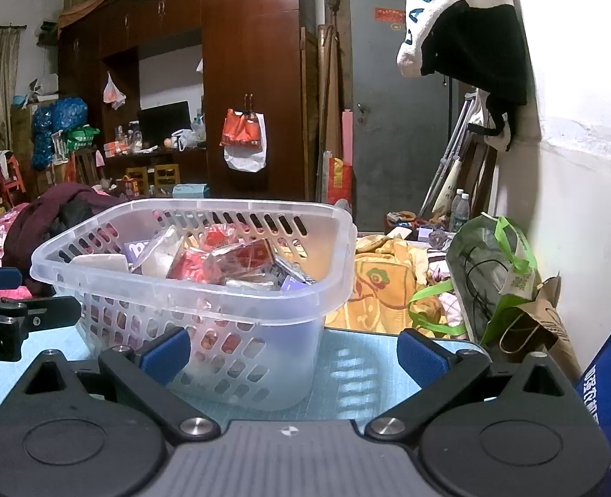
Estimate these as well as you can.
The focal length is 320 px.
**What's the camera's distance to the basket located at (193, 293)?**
18 cm.

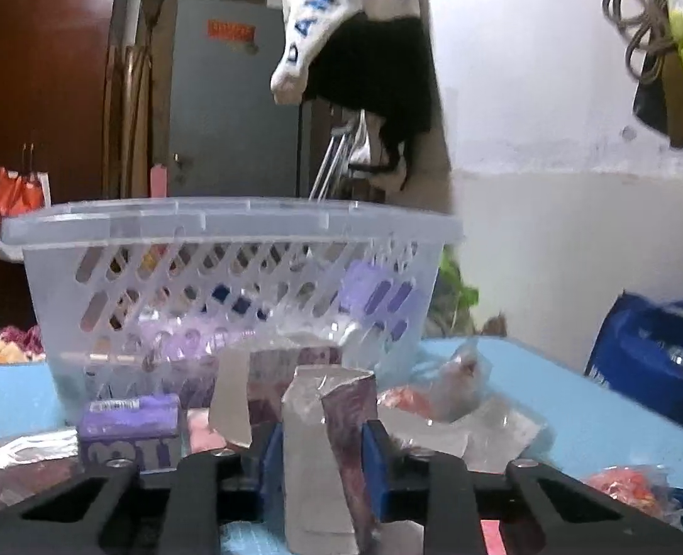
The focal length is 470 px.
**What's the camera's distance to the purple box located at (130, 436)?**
18 cm.

